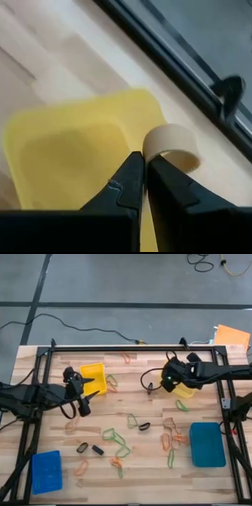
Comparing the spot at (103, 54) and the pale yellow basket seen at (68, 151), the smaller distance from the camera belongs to the pale yellow basket seen at (68, 151).
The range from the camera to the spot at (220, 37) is 1812 millimeters.
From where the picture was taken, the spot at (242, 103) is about 1717 millimeters away.
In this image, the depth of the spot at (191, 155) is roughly 104 millimeters.
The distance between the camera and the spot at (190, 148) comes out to 103 millimeters.
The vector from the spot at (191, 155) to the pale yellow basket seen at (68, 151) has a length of 149 millimeters.
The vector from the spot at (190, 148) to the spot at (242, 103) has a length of 1837 millimeters.
